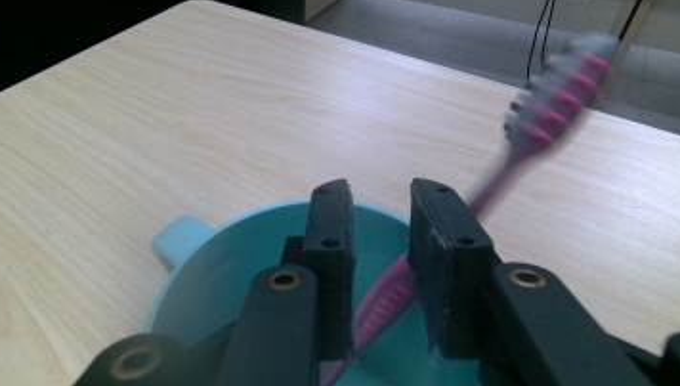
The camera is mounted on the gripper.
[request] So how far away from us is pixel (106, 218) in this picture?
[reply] The range from the camera to pixel (106, 218) is 10.4 inches.
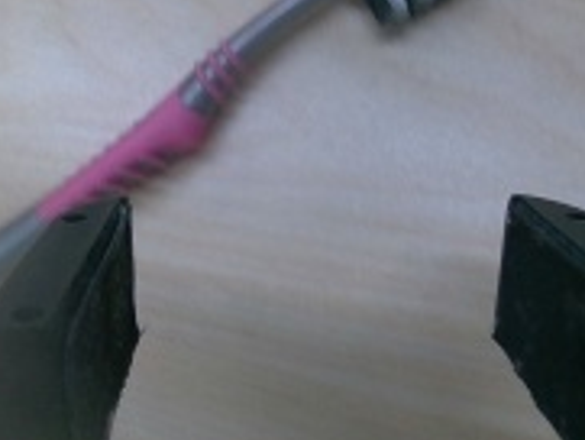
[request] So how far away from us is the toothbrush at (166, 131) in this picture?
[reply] The range from the camera to the toothbrush at (166, 131) is 5.5 inches.
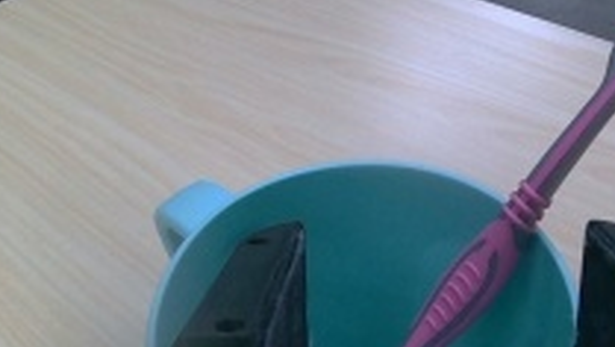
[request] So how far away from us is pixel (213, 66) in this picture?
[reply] The range from the camera to pixel (213, 66) is 15.2 inches.
